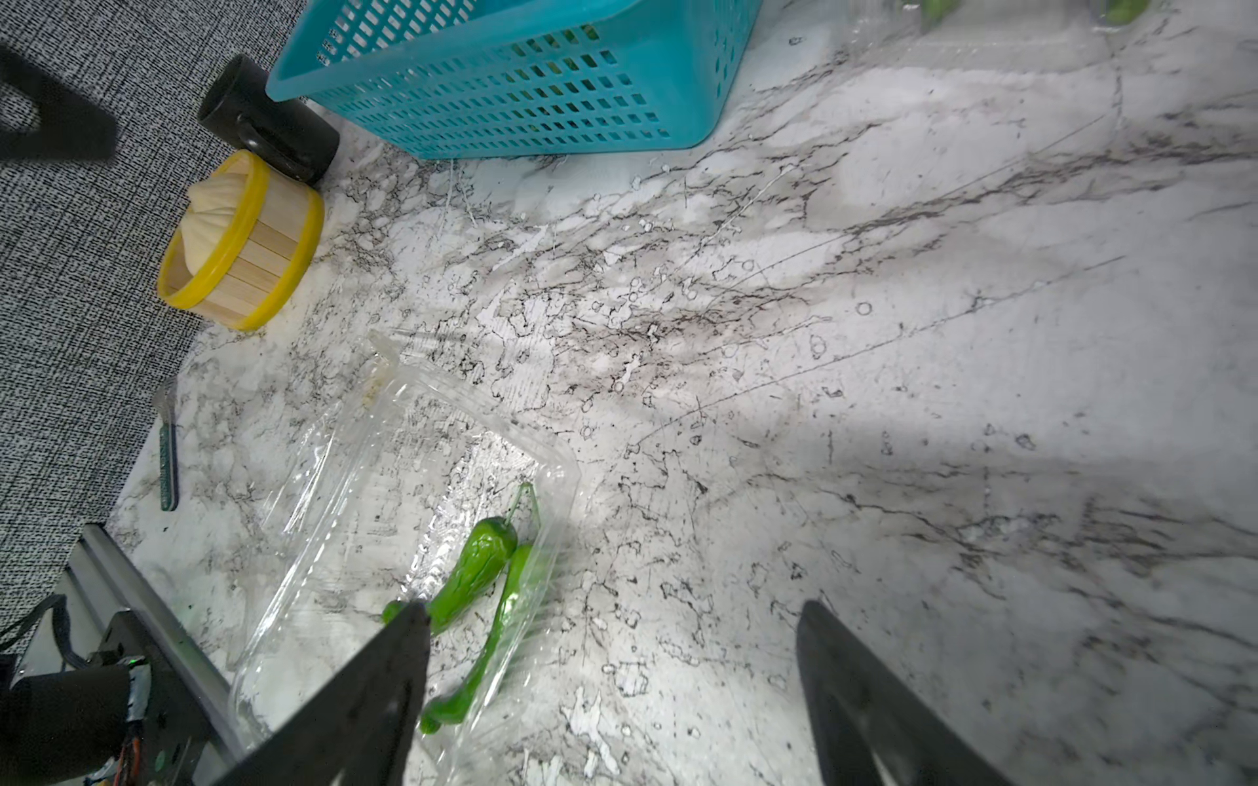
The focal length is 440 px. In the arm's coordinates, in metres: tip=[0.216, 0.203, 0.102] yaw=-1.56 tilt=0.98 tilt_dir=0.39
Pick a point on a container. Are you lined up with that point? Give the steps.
Container: pixel (408, 462)
Spot straight below the gripper: (727, 616)
Offset right in the picture ≈ -0.198 m
Offset up in the picture ≈ 0.077 m
Picture right, in the arm's axes = (cos(yaw), sin(yaw)) = (cos(-1.56), sin(-1.56)) = (0.011, -1.000)
Picture up, in the arm's axes = (-sin(yaw), cos(yaw)) = (1.000, 0.011)
Move = offset right × picture right + offset up × picture up = -0.198 × (0.011, -1.000) + 0.077 × (1.000, 0.011) = (0.075, 0.199) m
New position = tip + move = (0.216, 0.203) + (0.075, 0.199) = (0.291, 0.402) m
Length of the move = √(0.075² + 0.199²) = 0.213 m
Lined up (within 0.02 m)? 0.213 ≥ 0.02, so no
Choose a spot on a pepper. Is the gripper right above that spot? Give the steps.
Pepper: pixel (447, 708)
Spot straight below the gripper: (727, 616)
Offset right in the picture ≈ -0.121 m
Offset up in the picture ≈ -0.037 m
Picture right, in the arm's axes = (cos(yaw), sin(yaw)) = (cos(-1.56), sin(-1.56)) = (0.011, -1.000)
Picture up, in the arm's axes = (-sin(yaw), cos(yaw)) = (1.000, 0.011)
Move = offset right × picture right + offset up × picture up = -0.121 × (0.011, -1.000) + (-0.037) × (1.000, 0.011) = (-0.038, 0.121) m
New position = tip + move = (0.216, 0.203) + (-0.038, 0.121) = (0.178, 0.324) m
Length of the move = √((-0.038)² + 0.121²) = 0.127 m
Lined up (within 0.02 m)? 0.127 ≥ 0.02, so no
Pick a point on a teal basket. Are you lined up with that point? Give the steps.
Teal basket: pixel (460, 77)
Spot straight below the gripper: (727, 616)
Offset right in the picture ≈ -0.100 m
Offset up in the picture ≈ 0.249 m
Picture right, in the arm's axes = (cos(yaw), sin(yaw)) = (cos(-1.56), sin(-1.56)) = (0.011, -1.000)
Picture up, in the arm's axes = (-sin(yaw), cos(yaw)) = (1.000, 0.011)
Move = offset right × picture right + offset up × picture up = -0.100 × (0.011, -1.000) + 0.249 × (1.000, 0.011) = (0.248, 0.103) m
New position = tip + move = (0.216, 0.203) + (0.248, 0.103) = (0.464, 0.306) m
Length of the move = √(0.248² + 0.103²) = 0.269 m
Lined up (within 0.02 m)? 0.269 ≥ 0.02, so no
